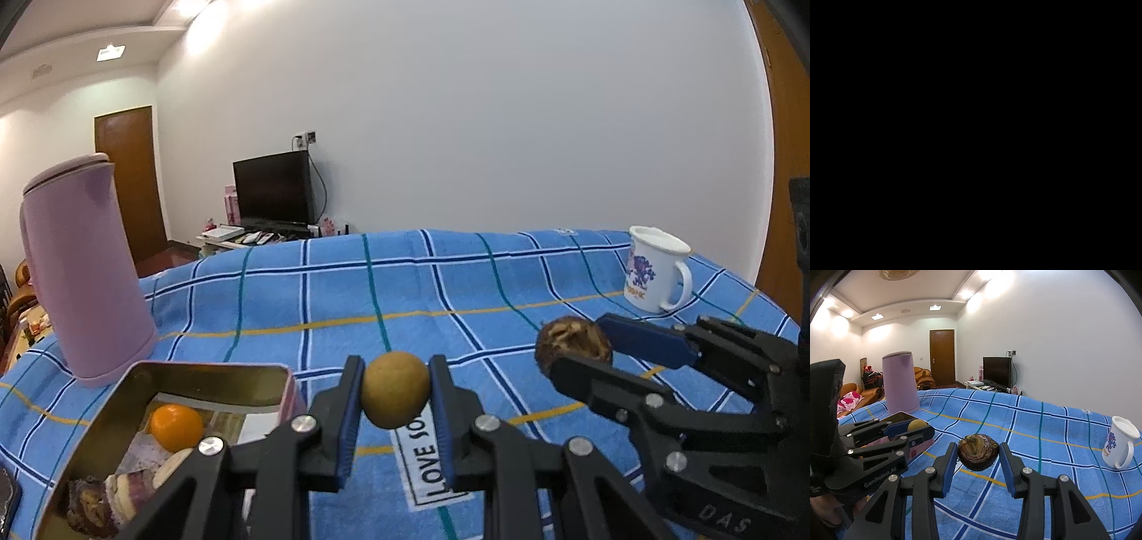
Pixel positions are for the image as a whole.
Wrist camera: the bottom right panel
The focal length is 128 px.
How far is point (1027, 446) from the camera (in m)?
0.26
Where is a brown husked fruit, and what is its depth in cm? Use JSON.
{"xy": [978, 454], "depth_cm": 11.2}
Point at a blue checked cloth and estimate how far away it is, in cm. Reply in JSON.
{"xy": [1048, 432], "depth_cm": 29.5}
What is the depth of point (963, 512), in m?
0.13
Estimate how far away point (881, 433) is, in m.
0.13
